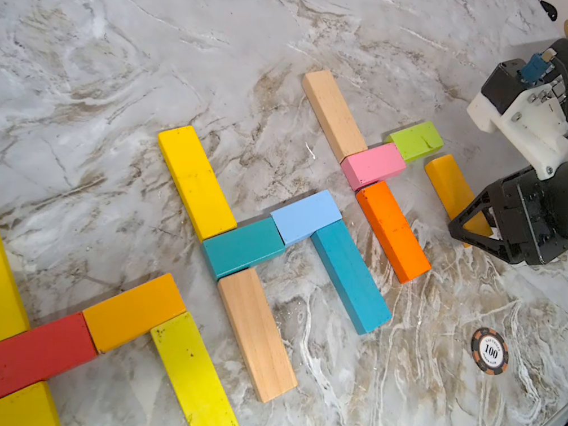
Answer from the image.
The vector from the surface at (55,35) to the surface at (74,175) has a length of 12.3 cm.
Given the surface at (55,35) and the surface at (498,26), the farther one from the lens is the surface at (498,26).
The range from the camera to the surface at (451,11) is 52.0 cm.
The range from the camera to the surface at (74,175) is 29.7 cm.
From the lens, the surface at (218,355) is about 27.6 cm away.
The distance from the camera to the surface at (565,207) comes out to 27.4 cm.
The distance between the lens and the surface at (294,306) is 30.6 cm.
The surface at (294,306) lies at a distance from the surface at (498,26) of about 48.9 cm.
